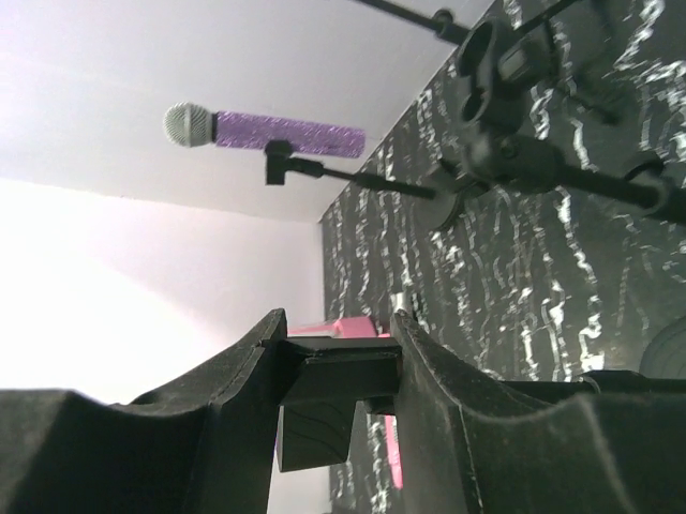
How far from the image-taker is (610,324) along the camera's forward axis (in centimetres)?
38.3

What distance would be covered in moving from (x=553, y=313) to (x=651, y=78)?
0.773ft

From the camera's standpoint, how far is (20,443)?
0.031 metres

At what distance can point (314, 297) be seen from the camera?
113.9 cm

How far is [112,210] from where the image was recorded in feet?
3.322

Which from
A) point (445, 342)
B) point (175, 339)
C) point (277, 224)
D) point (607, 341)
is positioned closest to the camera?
point (607, 341)

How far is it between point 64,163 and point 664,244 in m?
1.051

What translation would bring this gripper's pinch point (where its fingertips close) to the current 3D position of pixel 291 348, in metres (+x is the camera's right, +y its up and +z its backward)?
(-0.014, -0.007, 0.022)

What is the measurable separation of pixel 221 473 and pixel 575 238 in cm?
44.7

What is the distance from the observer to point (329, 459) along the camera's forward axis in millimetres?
148

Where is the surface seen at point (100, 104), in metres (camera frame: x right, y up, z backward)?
(-0.437, 0.282, -0.748)

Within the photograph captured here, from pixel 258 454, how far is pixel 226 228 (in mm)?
1072

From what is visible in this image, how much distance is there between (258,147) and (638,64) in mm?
399

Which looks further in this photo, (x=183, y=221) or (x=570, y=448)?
(x=183, y=221)

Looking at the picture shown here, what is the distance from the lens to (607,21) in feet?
1.372

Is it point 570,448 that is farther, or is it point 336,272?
point 336,272

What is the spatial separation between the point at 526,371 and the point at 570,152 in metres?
0.242

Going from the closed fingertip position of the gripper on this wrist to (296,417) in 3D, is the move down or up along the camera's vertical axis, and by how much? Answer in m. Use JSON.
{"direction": "down", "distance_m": 0.031}

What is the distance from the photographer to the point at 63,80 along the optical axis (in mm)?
693

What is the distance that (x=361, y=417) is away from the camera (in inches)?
32.53

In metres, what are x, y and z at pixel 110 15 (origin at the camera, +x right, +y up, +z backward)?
(-0.331, 0.349, -0.590)

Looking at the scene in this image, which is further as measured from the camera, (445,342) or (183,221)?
(183,221)

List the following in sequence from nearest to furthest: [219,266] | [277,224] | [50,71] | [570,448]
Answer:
[570,448]
[50,71]
[219,266]
[277,224]

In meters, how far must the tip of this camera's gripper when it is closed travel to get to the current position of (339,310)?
0.847

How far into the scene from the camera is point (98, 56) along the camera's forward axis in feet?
2.137

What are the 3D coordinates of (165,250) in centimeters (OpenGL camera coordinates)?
(-43.9, 2.8, -103.3)

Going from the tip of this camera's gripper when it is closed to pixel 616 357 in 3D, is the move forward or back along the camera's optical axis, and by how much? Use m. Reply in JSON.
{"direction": "forward", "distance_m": 0.225}
